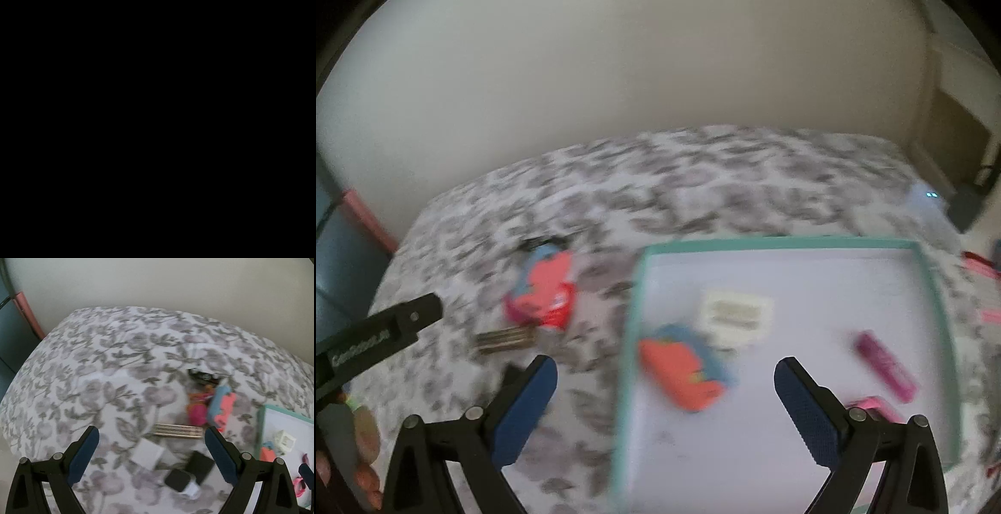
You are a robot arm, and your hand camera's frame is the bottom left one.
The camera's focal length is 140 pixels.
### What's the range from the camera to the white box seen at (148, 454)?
19.3 cm

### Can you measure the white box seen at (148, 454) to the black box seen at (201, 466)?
8.4 cm

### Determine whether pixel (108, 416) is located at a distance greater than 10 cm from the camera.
yes

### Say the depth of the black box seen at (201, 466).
17.4 cm

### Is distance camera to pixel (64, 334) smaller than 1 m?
yes

